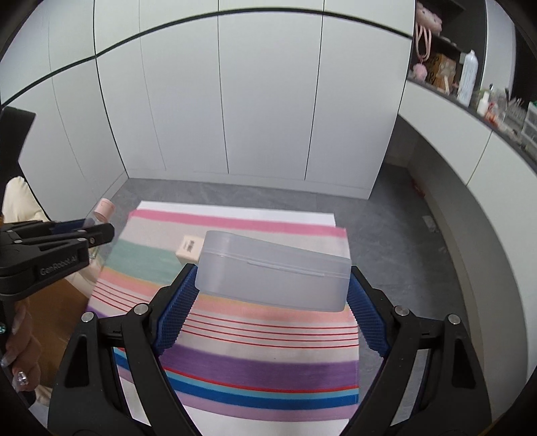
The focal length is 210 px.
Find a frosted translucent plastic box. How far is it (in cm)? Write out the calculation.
Location: (275, 272)
Opposite edges: (267, 305), (280, 244)
Apparent span = √((280 − 267)² + (305 − 244)²) = 62 px
Physical span ≈ 3.1 cm
Distance = focal length × physical span / apparent span = 210 × 3.1 / 62 = 10.5 cm
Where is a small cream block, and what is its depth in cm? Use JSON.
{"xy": [190, 250], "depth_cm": 37.5}
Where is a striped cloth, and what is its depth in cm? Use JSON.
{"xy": [235, 335], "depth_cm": 30.5}
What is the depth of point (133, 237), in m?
0.438
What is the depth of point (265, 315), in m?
0.336
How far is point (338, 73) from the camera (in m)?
0.765
